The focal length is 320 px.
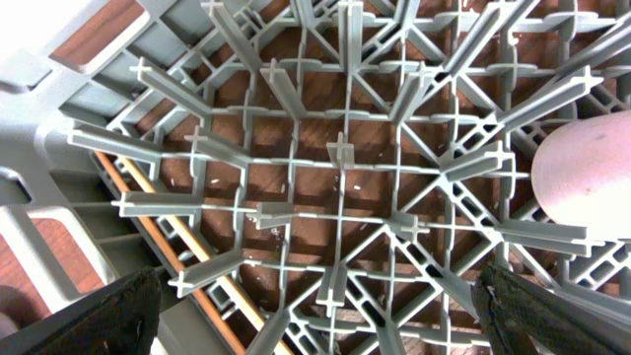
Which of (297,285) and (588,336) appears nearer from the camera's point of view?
(588,336)

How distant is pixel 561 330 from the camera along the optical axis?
6.3 cm

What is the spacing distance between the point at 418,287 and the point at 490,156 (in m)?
0.120

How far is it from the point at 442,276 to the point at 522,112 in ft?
0.398

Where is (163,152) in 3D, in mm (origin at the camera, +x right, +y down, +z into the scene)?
(-119, -19, 253)

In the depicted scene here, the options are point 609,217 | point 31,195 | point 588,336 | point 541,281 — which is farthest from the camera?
point 541,281

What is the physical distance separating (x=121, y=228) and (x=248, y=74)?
6.20 inches

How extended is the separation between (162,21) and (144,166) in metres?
0.111

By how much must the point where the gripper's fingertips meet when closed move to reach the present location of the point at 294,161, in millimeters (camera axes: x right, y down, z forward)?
(-13, -46, 135)

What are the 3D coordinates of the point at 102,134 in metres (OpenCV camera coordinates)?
(-0.129, -0.025, 0.194)

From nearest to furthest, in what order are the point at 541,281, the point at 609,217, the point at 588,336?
the point at 588,336, the point at 609,217, the point at 541,281

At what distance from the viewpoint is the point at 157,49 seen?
0.799 feet

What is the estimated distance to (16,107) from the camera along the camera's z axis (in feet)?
0.657

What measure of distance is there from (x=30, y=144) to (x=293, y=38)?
0.204 meters

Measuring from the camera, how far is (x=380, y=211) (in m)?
0.244

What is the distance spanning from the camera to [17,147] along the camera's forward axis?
0.674ft

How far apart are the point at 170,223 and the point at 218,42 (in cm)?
15.1

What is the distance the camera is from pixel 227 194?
25.9 centimetres

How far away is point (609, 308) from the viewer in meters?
0.189

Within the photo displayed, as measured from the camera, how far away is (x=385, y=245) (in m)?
0.236

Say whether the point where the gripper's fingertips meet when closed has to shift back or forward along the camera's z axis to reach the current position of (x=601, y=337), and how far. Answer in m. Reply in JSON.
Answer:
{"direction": "back", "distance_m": 0.038}

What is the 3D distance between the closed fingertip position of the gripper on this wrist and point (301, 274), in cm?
15.2

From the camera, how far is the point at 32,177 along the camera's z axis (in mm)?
201

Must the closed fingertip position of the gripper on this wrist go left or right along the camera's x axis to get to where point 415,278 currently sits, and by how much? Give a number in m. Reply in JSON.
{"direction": "right", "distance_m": 0.070}

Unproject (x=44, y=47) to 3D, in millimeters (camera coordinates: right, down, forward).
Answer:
(-156, -75, 185)

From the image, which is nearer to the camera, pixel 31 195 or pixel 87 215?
pixel 31 195

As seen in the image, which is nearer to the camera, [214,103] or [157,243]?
[157,243]
